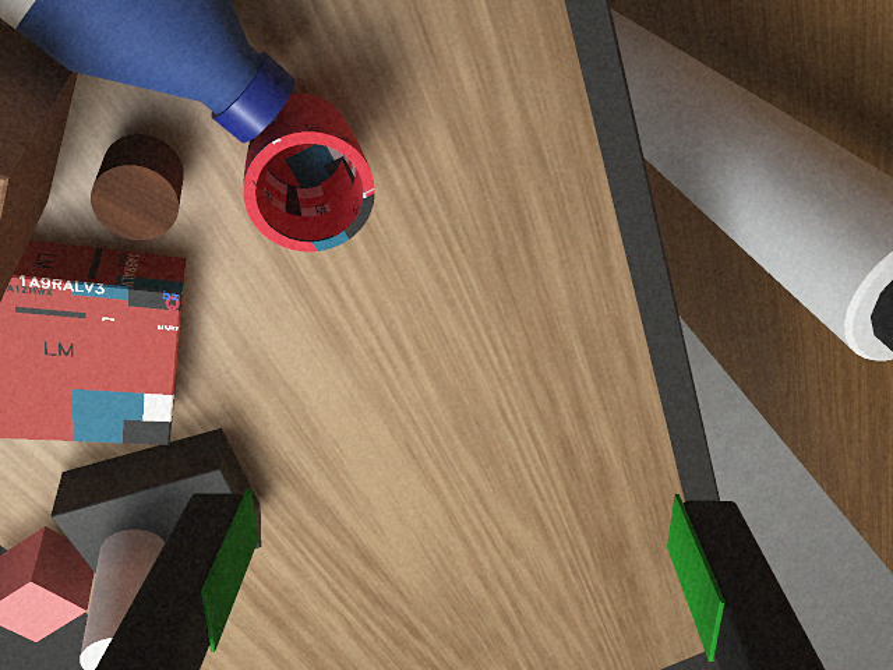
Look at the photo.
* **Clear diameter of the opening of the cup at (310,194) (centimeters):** 4 centimeters
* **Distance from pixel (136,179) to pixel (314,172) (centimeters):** 7 centimeters
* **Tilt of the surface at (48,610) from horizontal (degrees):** 0 degrees
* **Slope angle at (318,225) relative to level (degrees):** 88 degrees
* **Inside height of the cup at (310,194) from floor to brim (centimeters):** 4 centimeters
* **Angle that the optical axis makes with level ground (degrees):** 52 degrees
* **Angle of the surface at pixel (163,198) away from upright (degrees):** 90 degrees
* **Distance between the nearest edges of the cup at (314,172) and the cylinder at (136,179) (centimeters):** 3 centimeters
